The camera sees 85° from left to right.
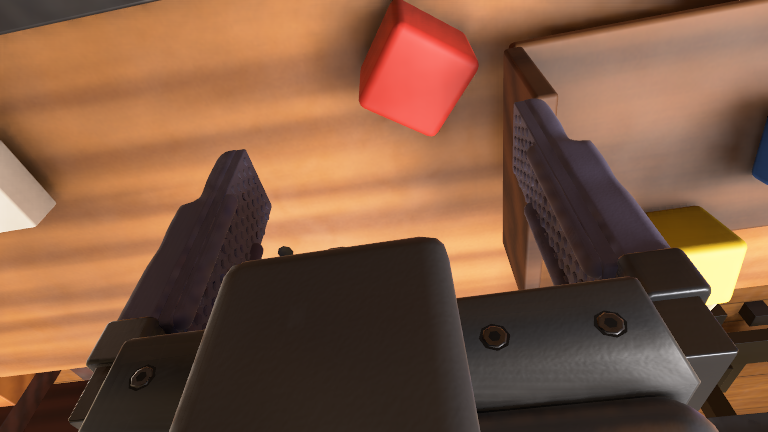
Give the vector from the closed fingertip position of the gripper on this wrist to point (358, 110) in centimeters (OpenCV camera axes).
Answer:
(-1.6, -5.0, 12.8)

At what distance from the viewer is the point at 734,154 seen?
9.66 inches

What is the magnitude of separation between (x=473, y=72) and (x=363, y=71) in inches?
2.56

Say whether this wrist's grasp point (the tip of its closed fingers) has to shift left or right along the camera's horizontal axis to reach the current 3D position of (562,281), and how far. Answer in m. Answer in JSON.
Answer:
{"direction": "right", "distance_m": 0.048}

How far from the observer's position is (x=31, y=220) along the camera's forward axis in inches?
11.72

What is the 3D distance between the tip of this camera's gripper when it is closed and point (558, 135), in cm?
6.2

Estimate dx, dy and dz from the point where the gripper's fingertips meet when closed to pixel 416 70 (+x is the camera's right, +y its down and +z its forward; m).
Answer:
(0.017, -0.053, 0.060)

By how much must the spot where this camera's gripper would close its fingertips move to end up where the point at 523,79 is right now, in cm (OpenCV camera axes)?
(6.2, -3.9, 3.0)

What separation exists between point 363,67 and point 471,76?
6.7 cm

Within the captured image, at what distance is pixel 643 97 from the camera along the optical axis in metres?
0.229

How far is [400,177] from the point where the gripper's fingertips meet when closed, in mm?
166

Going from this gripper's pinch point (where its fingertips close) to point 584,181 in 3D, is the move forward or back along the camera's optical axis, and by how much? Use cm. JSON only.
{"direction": "back", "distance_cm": 5.2}

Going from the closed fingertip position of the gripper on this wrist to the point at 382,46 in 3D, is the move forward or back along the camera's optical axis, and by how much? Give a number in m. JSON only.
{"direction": "forward", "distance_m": 0.057}

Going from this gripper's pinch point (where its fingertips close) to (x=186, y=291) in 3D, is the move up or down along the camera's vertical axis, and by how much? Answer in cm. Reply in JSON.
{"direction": "down", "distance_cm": 4.0}

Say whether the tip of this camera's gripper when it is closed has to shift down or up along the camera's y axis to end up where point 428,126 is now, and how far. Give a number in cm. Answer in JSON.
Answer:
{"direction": "up", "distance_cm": 2.9}

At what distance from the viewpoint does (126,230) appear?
352mm

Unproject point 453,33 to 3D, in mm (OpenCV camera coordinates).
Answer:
(39, -101, 234)

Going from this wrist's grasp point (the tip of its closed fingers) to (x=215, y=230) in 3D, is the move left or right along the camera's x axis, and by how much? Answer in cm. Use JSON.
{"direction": "left", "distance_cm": 4.7}

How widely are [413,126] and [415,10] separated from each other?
0.063m

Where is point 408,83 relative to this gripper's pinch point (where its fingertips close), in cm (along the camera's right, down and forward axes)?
(1.4, -4.8, 6.4)
